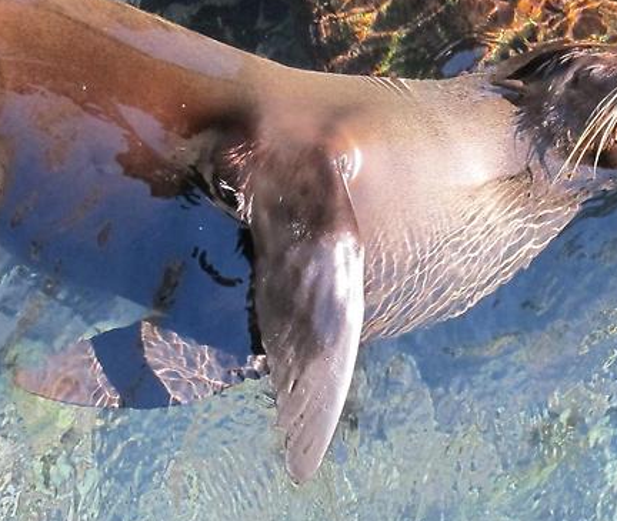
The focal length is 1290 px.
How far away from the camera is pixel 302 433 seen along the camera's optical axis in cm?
356

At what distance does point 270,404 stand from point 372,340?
0.66 metres

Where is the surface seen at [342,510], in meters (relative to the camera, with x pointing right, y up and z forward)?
(0.13, -0.99, 5.17)

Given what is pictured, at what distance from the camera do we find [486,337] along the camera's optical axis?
17.2 ft

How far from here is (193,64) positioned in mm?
4062

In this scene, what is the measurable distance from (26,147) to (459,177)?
1426mm

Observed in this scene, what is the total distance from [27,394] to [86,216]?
1200mm

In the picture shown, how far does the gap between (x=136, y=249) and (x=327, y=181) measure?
2.58 ft

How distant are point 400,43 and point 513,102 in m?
0.74

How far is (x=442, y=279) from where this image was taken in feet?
14.7

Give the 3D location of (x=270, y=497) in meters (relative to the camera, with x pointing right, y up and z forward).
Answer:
(-0.15, -0.93, 5.16)

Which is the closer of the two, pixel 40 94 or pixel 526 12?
pixel 40 94

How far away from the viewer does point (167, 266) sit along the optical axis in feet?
13.8

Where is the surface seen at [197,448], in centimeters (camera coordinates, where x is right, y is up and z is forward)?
(-44, -74, 514)

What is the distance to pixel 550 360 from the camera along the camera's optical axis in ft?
17.3

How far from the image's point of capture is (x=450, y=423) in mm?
5252

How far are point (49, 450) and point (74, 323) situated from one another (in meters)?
0.54

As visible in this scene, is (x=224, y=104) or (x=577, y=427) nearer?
(x=224, y=104)

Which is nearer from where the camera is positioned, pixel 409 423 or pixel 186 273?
pixel 186 273

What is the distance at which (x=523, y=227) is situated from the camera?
4620 millimetres

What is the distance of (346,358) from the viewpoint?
140 inches
